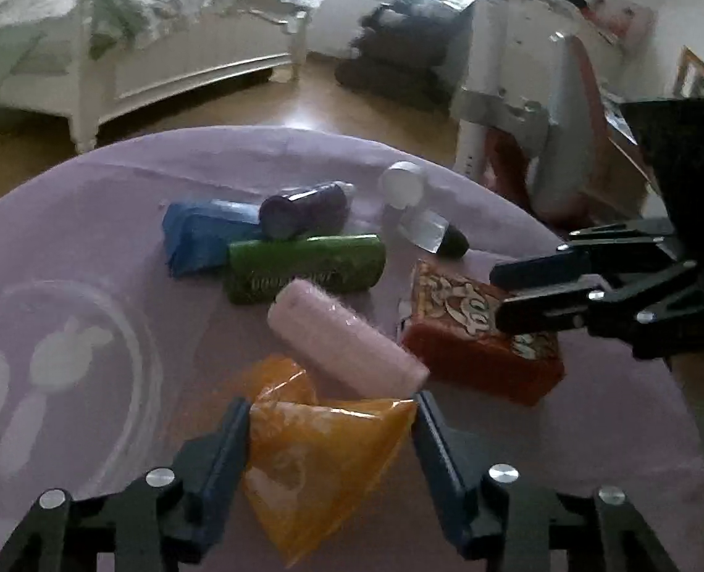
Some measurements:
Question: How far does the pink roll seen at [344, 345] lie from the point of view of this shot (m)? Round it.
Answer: Looks like 0.16 m.

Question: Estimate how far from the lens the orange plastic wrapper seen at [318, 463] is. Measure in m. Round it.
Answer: Close to 0.10 m.

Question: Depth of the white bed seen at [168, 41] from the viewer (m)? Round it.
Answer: 1.25 m.

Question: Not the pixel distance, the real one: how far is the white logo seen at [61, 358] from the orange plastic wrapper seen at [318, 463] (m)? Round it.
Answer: approx 0.13 m

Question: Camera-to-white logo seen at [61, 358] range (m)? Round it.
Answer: Its depth is about 0.13 m.

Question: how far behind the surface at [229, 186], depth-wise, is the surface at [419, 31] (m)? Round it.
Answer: It's 2.00 m farther away.

